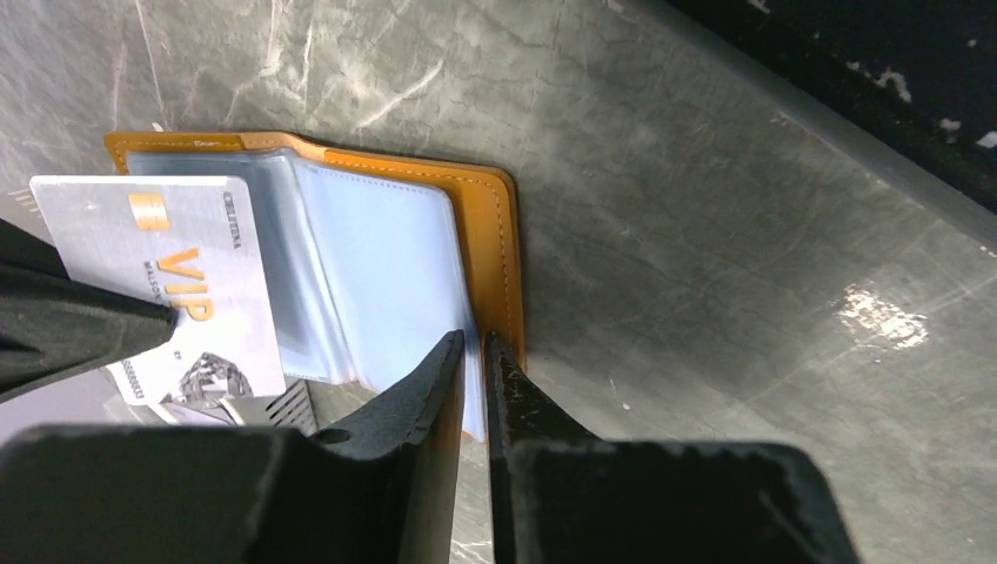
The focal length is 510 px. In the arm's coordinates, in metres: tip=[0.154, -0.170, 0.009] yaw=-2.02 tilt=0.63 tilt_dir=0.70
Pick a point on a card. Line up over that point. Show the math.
Card: at (154, 234)
Where the gripper would land: (489, 332)
Error right in the image ≈ -0.088 m
Error up in the image ≈ 0.026 m
Image right, in the arm's axes = (cos(yaw), sin(yaw)) = (cos(-2.02), sin(-2.02)) = (-0.434, -0.901)
Image up, in the arm's axes = (-sin(yaw), cos(yaw)) = (0.901, -0.434)
Move = error right * image right + error up * image up = -0.088 * (-0.434, -0.901) + 0.026 * (0.901, -0.434) = (0.062, 0.068) m
Target = tip + move = (0.154, -0.170) + (0.062, 0.068) = (0.216, -0.102) m
Length of the move = sqrt(0.062^2 + 0.068^2) = 0.092 m
Lined up already (within 0.02 m)? 0.092 >= 0.02, so no
